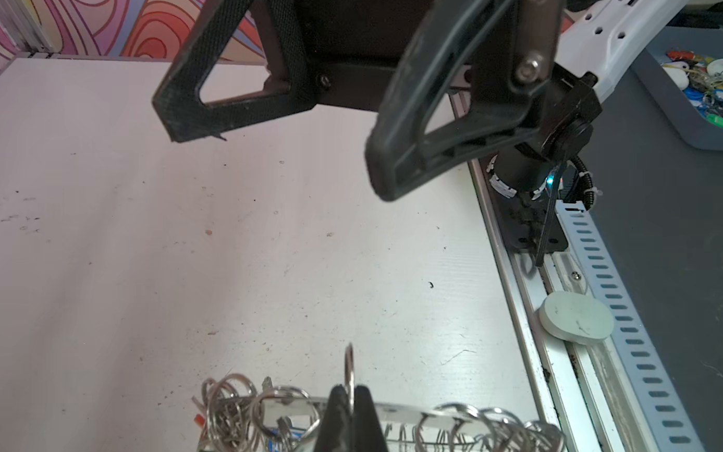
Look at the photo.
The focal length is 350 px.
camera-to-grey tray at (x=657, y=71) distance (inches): 22.4
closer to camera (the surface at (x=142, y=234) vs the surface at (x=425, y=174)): surface at (x=425, y=174)
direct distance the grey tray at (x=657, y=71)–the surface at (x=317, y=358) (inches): 26.2
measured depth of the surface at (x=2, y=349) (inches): 12.2
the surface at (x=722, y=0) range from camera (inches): 25.0
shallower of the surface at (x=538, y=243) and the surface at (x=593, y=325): surface at (x=593, y=325)
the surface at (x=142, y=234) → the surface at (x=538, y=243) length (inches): 17.3
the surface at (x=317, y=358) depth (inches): 12.8
